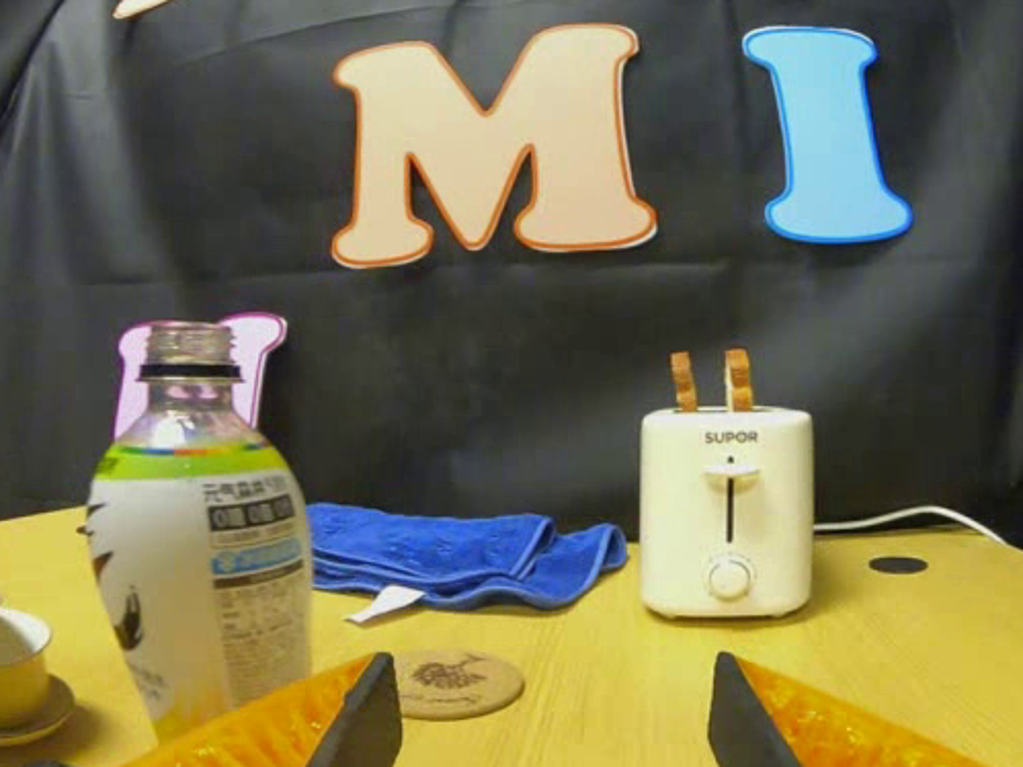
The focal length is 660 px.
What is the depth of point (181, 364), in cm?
16.2
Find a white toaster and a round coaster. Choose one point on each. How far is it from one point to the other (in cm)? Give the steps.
White toaster: at (726, 462), depth ≈ 45.2 cm
Round coaster: at (454, 681), depth ≈ 36.0 cm
Difference across the image ≈ 23.2 cm
Depth difference = 45.2 - 36.0 = 9.2 cm
Distance = √(difference across the image² + depth difference²) = √(23.2² + 9.2²) = 25.0 cm
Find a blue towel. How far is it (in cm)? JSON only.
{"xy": [480, 558], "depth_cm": 61.4}
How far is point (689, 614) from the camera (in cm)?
46.4
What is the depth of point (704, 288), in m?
0.763
